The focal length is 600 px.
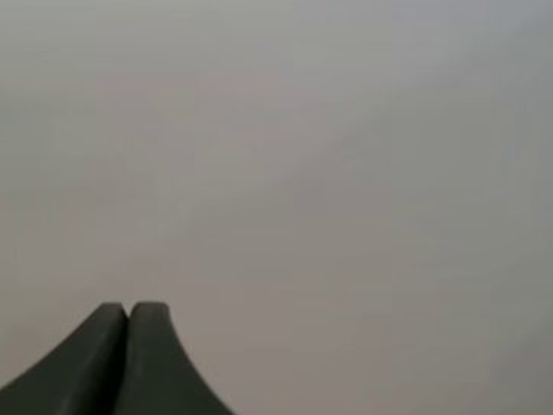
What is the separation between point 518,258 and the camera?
0.46 m

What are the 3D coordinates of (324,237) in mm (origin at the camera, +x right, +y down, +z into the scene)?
(34, 21, 439)

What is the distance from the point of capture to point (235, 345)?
47.8 cm

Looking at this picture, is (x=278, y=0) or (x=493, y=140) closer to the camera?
(x=278, y=0)

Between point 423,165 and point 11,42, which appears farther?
point 423,165

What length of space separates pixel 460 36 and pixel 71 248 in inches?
11.91

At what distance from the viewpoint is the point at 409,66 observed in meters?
0.39

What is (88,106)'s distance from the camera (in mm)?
381

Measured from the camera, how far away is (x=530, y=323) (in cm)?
48.8

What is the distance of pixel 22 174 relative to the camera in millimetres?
398

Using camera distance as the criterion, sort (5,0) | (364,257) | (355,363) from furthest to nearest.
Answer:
(355,363) → (364,257) → (5,0)

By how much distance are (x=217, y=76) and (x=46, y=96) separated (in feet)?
0.37

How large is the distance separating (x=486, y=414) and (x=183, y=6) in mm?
409

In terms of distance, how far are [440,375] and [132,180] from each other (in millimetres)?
292

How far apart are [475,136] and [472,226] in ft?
0.23

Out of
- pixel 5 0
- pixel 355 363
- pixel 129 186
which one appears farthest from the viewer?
pixel 355 363

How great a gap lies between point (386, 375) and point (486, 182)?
17.8 cm

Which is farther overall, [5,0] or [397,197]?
[397,197]

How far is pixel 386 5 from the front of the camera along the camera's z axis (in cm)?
36.9

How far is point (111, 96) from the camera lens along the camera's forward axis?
37.9cm

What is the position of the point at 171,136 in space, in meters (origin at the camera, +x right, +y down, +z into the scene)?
(-0.071, -0.048, 0.395)

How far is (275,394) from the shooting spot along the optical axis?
50.4 cm

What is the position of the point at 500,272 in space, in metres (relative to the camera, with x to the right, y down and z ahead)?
(0.162, 0.047, 0.464)
